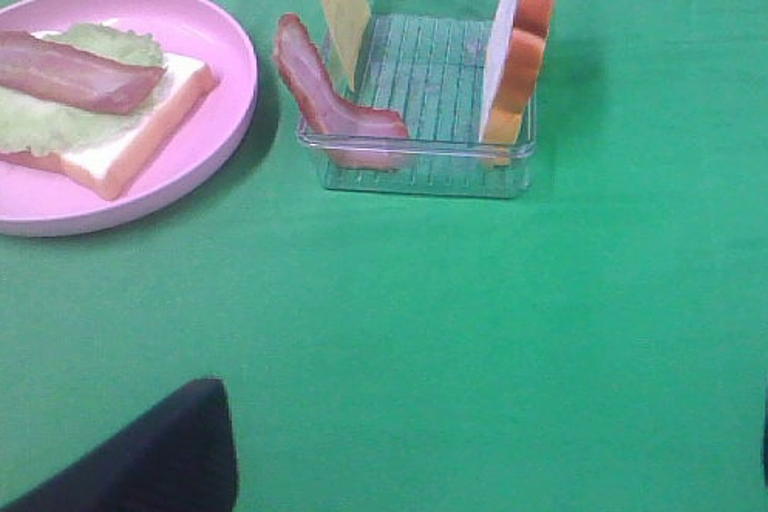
<question>Work out how far the gripper fingertips are from the plate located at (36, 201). Use a full sentence.</question>
<answer>The plate is located 0.412 m from the end effector's fingertips.</answer>
<question>What forward advance puts the fingertips level with the reddish bacon strip located at (61, 73)? Use a full sentence.</question>
<answer>Projected onto the approach axis, the distance from the fingertips to the reddish bacon strip located at (61, 73) comes to 0.367 m.</answer>
<question>How far do I shift left or right to line up with the reddish bacon strip located at (61, 73)? Use a full sentence.</question>
<answer>I need to move sideways to line up with the reddish bacon strip located at (61, 73), and the move is 0.246 m left.</answer>
